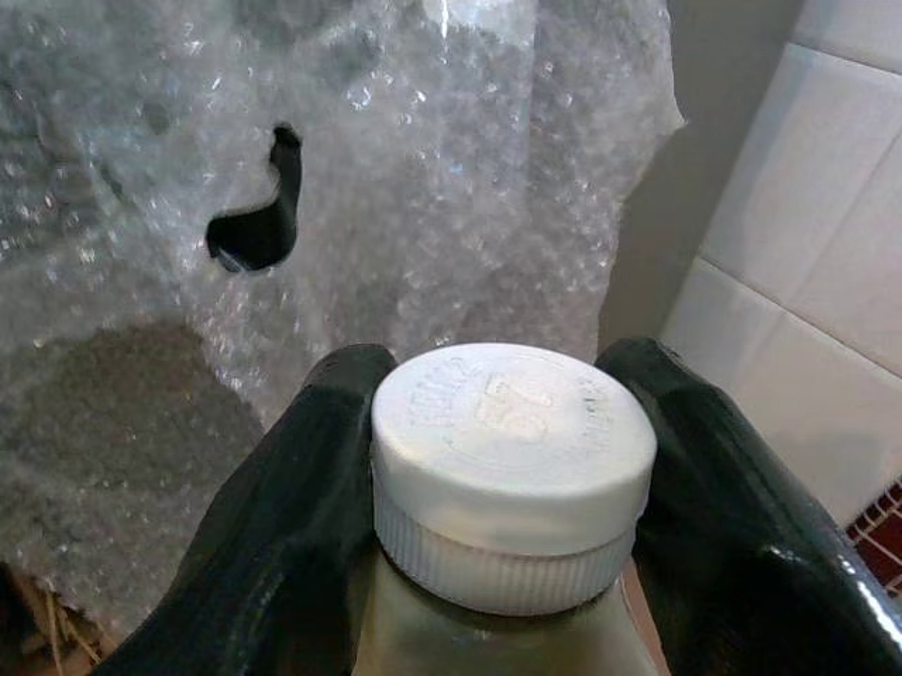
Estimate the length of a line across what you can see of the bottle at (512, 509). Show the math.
True size ≈ 3.1 cm
Opposite edges: (375, 509), (640, 509)
Size in pixels = 640 − 375 = 265 px
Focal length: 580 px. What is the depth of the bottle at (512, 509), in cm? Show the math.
Distance = focal length × true size ÷ size in pixels = 580 × 3.1 ÷ 265 = 6.8 cm
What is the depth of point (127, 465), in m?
0.225
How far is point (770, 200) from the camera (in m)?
0.560
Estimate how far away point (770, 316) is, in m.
0.600
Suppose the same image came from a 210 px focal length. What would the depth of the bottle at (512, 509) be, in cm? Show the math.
Distance = focal length × true size ÷ size in pixels = 210 × 3.1 ÷ 265 = 2.5 cm
